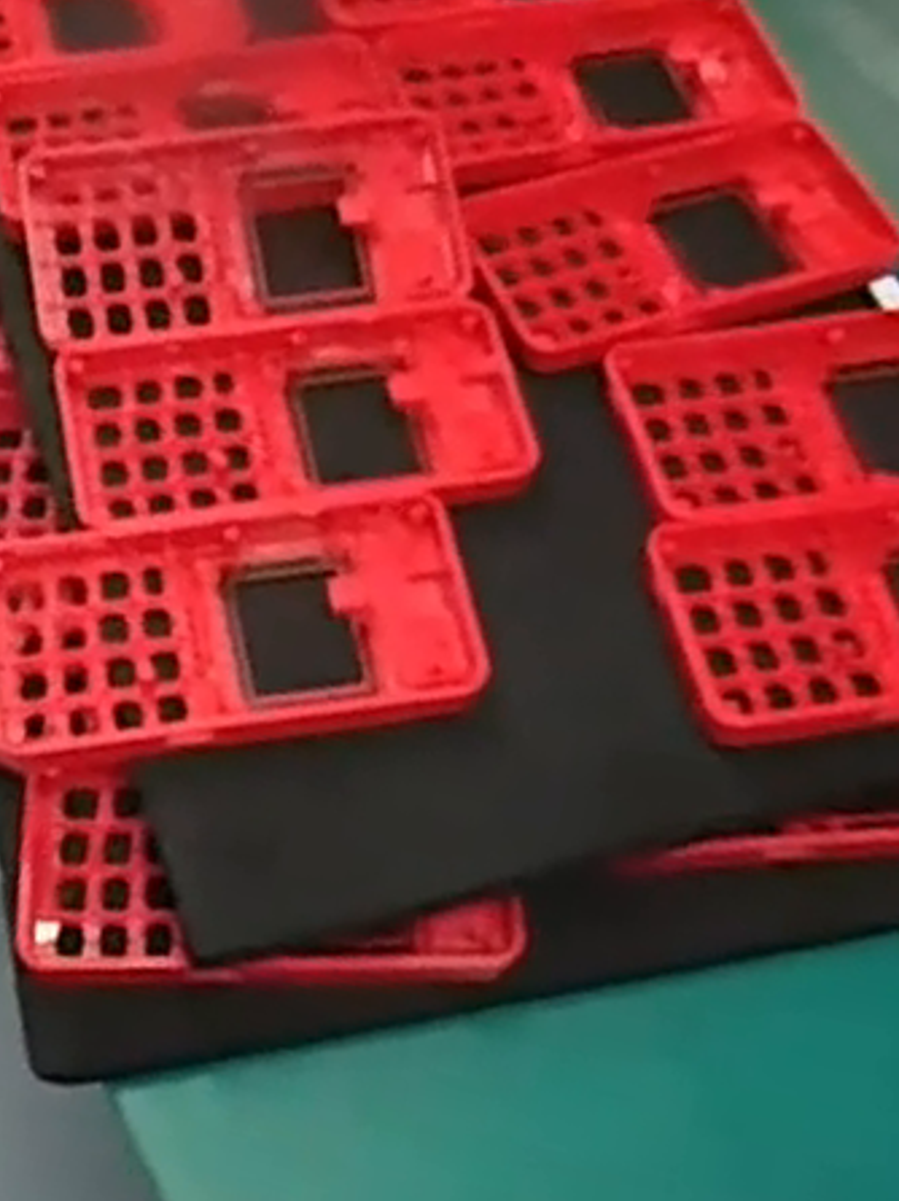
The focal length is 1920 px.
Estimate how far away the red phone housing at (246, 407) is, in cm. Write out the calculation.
Edges: (65, 453), (524, 395)
Physical size ≈ 12.5 cm
Apparent size = √((524 - 65)² + (453 - 395)²) = 463 px
Depth = focal length × physical size / apparent size = 1920 × 12.5 / 463 = 51.8 cm
